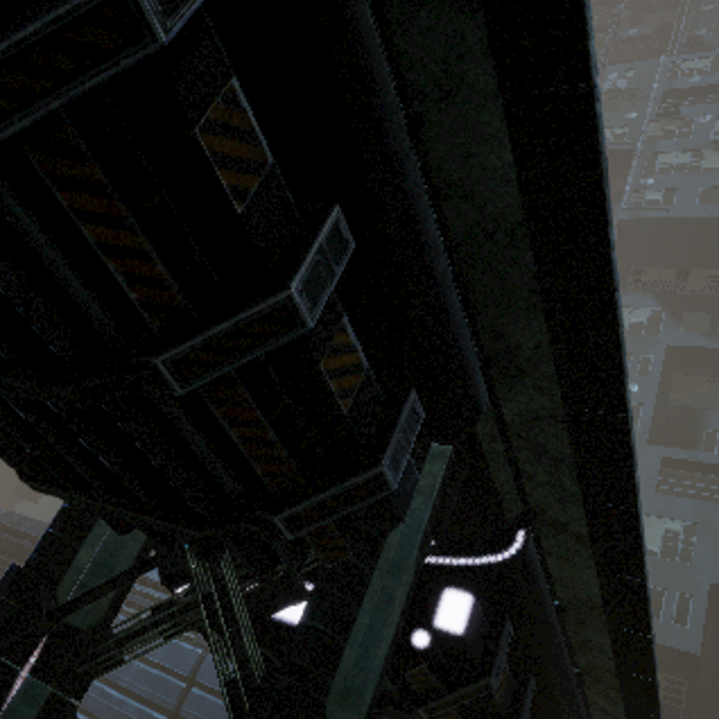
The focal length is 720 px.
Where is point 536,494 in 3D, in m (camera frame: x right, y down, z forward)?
(1.41, 1.13, 6.53)

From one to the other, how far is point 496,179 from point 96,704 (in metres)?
20.2

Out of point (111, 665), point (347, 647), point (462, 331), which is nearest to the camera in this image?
point (462, 331)

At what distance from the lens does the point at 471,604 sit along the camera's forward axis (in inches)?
236

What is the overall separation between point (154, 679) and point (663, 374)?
98.1ft

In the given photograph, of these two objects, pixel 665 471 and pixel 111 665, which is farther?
pixel 665 471

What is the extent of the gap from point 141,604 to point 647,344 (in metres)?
28.9

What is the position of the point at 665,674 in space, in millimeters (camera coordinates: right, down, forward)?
(11495, 12361, 31410)

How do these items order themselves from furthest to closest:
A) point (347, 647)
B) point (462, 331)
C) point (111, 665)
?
point (111, 665)
point (347, 647)
point (462, 331)

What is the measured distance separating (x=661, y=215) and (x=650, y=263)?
308cm

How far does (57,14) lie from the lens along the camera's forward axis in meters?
1.99

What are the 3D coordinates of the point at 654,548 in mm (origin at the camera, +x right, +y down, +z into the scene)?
(11741, 7848, 33188)

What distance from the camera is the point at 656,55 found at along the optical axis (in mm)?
55759

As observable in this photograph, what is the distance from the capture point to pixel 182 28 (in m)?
2.40

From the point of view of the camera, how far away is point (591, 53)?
3286 mm

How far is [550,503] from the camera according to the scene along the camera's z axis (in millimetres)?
6568

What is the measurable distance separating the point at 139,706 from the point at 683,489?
26.1 metres

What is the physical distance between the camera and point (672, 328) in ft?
132

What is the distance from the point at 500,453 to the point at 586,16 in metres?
3.74

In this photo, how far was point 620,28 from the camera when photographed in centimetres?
5944

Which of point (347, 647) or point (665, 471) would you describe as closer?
point (347, 647)

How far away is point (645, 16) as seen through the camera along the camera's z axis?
59.5 m
